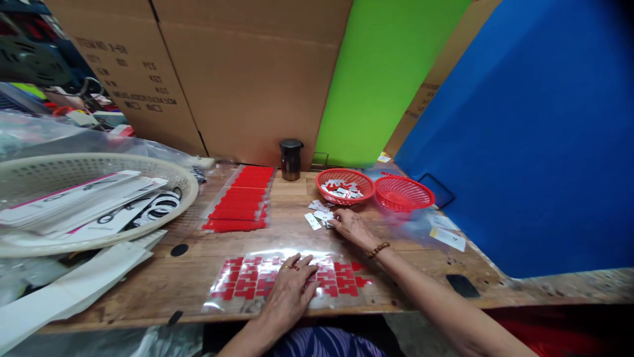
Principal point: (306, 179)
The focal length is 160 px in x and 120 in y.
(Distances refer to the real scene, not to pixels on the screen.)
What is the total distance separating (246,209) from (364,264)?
0.354 metres

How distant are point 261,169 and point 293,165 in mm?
159

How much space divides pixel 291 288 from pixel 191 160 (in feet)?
2.139

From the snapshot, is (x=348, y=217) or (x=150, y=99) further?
(x=150, y=99)

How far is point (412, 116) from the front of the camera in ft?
2.279

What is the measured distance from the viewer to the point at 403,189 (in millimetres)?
564

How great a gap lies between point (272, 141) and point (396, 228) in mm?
540

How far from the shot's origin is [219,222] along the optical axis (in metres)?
0.419

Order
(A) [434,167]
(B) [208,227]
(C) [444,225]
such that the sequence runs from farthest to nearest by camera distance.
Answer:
1. (A) [434,167]
2. (C) [444,225]
3. (B) [208,227]

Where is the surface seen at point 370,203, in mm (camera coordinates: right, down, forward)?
(214, 108, 518)

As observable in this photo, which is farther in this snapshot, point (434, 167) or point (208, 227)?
point (434, 167)

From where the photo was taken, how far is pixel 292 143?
491 millimetres

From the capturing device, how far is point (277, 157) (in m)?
0.628

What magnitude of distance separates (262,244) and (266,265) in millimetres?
60

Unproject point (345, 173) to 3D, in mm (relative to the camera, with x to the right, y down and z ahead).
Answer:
(146, -30, 574)

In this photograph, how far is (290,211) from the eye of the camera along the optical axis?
1.553 ft

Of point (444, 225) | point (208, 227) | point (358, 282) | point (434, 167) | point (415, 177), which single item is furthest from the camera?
point (415, 177)

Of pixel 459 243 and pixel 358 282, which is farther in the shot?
pixel 459 243

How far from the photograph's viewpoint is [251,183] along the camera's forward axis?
1.808 feet

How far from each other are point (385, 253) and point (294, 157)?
0.419m

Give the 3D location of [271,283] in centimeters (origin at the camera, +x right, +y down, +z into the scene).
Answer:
(-7.1, 27.8, 31.2)

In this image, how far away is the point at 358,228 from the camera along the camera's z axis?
33.0 centimetres

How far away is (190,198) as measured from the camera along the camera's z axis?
391mm
